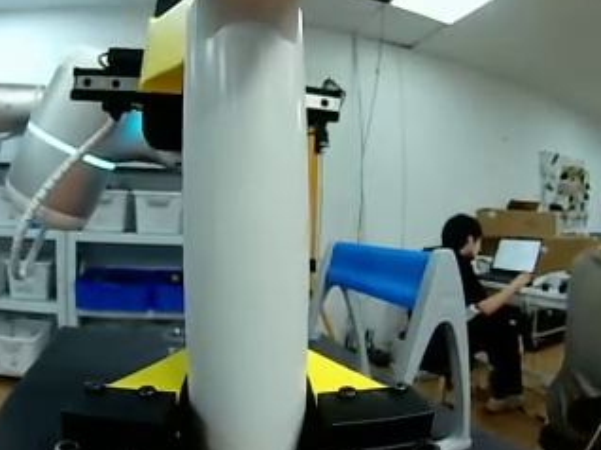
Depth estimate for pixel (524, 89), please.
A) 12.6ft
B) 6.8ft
A
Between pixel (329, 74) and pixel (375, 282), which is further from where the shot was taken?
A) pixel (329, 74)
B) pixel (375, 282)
A
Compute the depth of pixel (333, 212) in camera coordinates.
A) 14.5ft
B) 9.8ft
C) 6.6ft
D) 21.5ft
B
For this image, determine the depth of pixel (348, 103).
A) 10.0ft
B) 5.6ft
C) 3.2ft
A
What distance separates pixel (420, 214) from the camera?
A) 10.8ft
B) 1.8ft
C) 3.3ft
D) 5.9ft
A
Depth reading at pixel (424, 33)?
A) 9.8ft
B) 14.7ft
A
